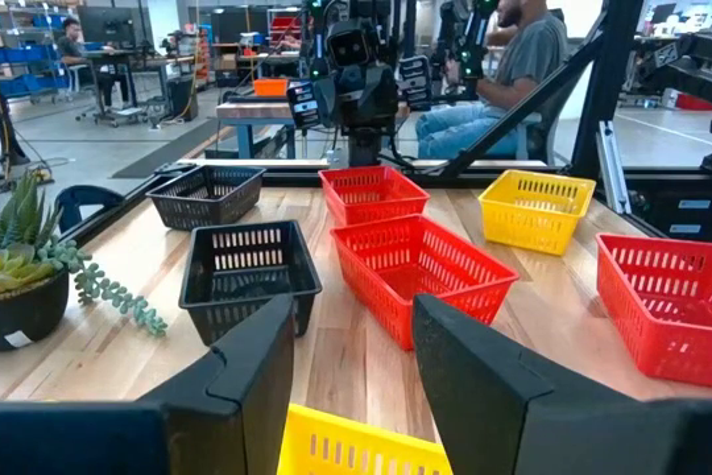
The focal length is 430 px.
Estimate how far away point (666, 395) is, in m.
0.30
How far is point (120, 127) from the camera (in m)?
4.17
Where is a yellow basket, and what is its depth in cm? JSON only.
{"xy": [535, 222], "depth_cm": 48.9}
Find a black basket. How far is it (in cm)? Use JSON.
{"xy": [183, 205], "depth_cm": 56.0}
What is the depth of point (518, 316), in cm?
39.3
